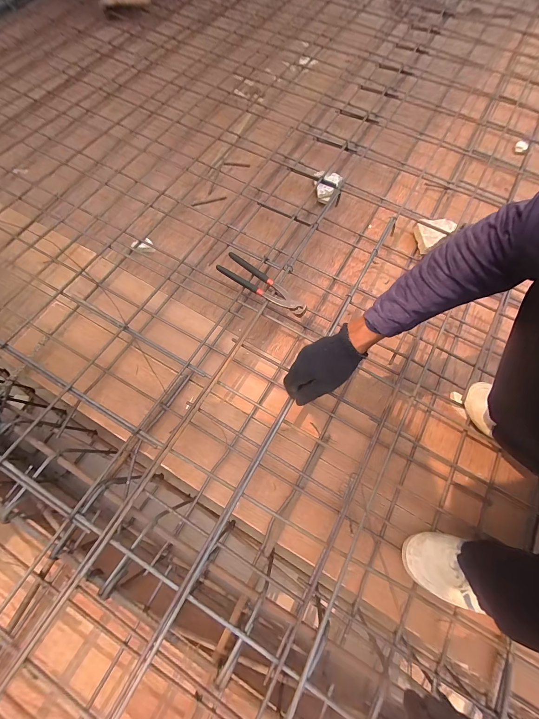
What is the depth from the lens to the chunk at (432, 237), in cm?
72.1
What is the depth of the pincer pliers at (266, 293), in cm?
61.7
